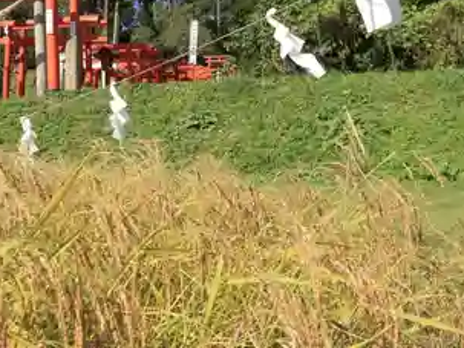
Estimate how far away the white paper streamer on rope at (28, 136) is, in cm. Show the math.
Opposite edges: (23, 115), (30, 157)
Actual size ≈ 29.6 cm
Size in pixels = √((30 − 23)² + (157 − 115)²) = 43 px
Focal length ≈ 830 px
Depth = focal length × actual size / size in pixels = 830 × 29.6 / 43 = 571.3 cm
